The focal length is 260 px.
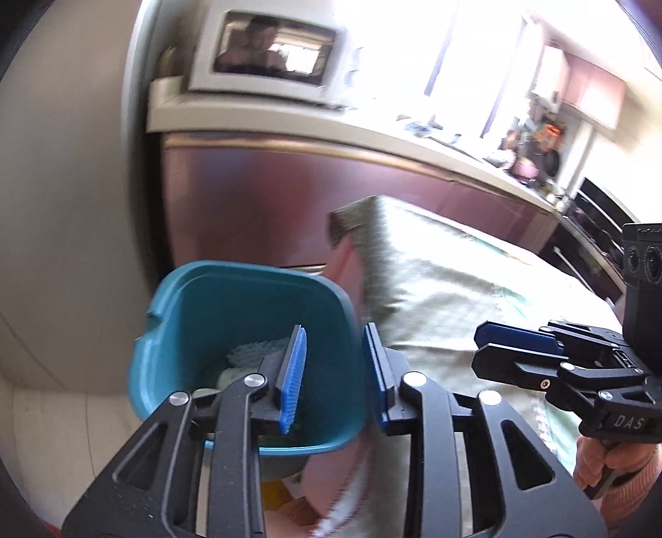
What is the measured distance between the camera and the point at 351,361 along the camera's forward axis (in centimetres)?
20.7

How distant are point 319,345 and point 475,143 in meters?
1.603

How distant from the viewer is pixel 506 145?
1.395m

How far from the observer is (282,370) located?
3.25 inches

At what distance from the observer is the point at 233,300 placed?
0.266 m

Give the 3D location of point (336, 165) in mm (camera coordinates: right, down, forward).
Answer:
(3, -199, 475)

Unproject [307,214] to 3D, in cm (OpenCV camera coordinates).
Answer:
(-5.7, -11.2, 53.0)

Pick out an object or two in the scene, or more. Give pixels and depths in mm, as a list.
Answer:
- pale netted wrapper (253, 352): 307 mm
- teal bin (195, 298): 245 mm

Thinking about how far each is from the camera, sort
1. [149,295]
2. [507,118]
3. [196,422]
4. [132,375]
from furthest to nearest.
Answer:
[507,118] > [149,295] > [132,375] > [196,422]

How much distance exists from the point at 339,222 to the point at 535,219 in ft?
4.838

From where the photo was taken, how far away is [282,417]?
65 mm

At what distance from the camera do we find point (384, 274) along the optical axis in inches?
9.19

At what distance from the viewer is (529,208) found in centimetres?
103.3

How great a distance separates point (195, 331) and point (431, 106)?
4.209ft

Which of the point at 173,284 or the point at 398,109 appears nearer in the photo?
the point at 173,284

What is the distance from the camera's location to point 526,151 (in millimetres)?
1517

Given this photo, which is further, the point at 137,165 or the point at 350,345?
the point at 137,165

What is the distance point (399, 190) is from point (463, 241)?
0.285m
